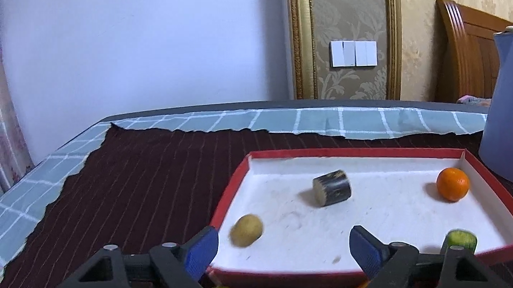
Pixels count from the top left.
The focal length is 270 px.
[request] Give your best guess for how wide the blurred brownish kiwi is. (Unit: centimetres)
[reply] 2.6 centimetres
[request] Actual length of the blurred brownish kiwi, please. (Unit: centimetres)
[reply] 3.8 centimetres
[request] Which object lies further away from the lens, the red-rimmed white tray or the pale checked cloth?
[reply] the pale checked cloth
